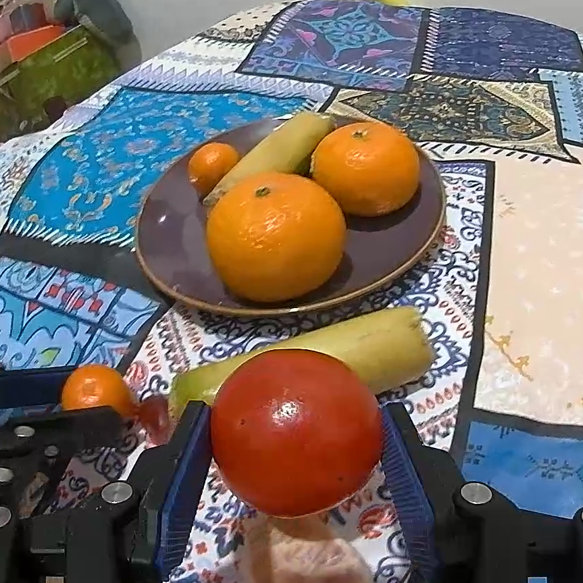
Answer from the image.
Side to side, the width of the big orange near (276, 232) is about 6.5 cm.
Side to side, the width of the red tomato near (295, 425) is about 4.5 cm.
In the comparison between the plate and the big orange near (276, 232), the closer to the camera is the big orange.
The distance from the camera to the red tomato near (295, 425) is 9.9 cm.
